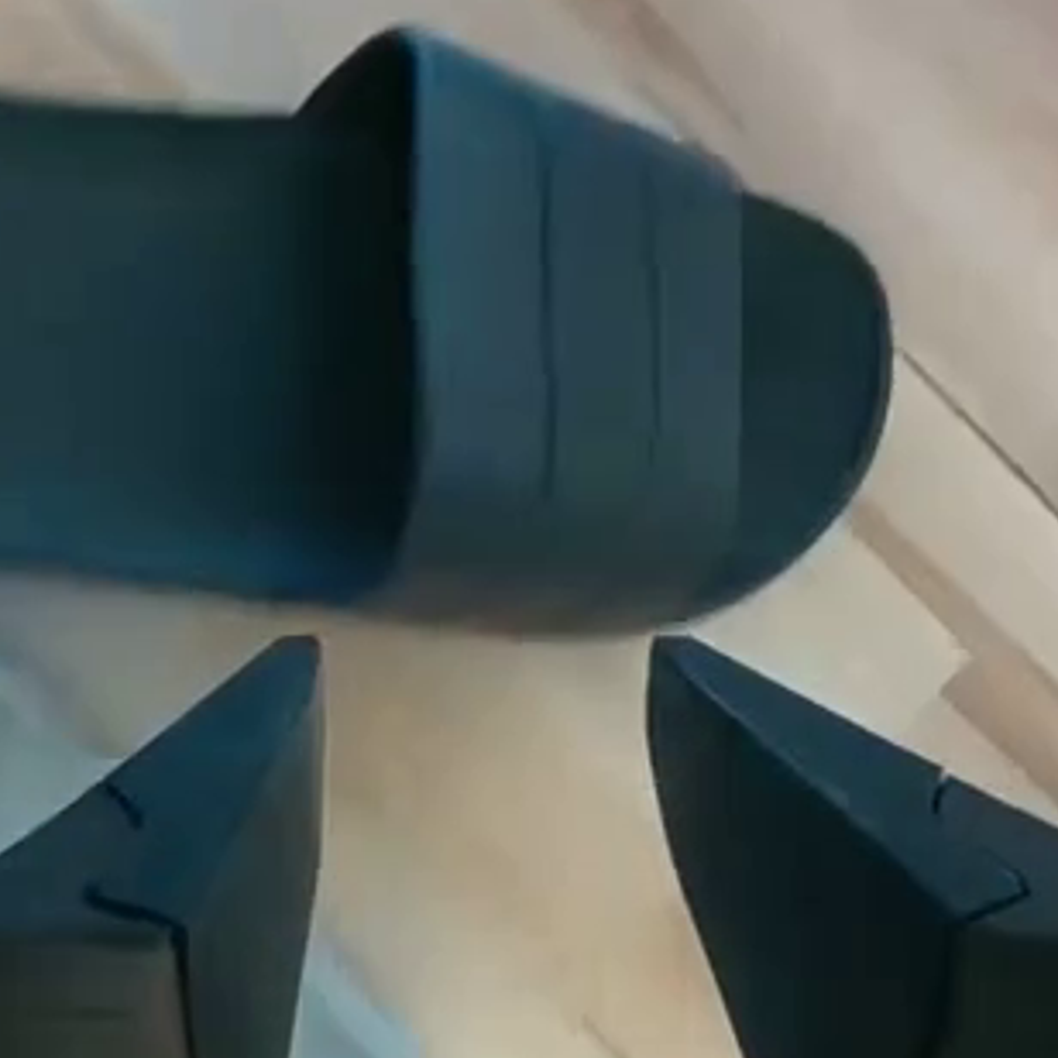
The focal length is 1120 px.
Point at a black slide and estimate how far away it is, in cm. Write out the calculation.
Position in the image: (173, 328)
Endpoints: (140, 582), (195, 114)
Span in the image = sqrt((195 - 140)**2 + (582 - 114)**2) = 471 px
Real span ~ 9.2 cm
Distance = focal length * real span / span in the image = 1120 * 9.2 / 471 = 21.9 cm
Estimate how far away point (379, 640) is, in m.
0.265
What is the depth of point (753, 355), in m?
0.247
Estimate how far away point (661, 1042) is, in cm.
26.0
